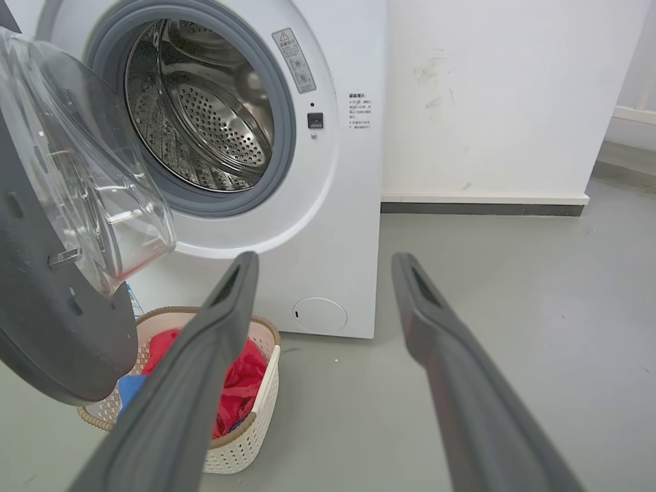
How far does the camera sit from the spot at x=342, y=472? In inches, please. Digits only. 21.2
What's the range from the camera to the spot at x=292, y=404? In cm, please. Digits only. 63.8
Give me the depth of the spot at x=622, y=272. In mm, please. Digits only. 888
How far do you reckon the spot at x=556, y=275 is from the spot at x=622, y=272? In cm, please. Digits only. 17.4
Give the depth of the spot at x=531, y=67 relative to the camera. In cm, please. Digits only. 89.7
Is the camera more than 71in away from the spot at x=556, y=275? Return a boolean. false
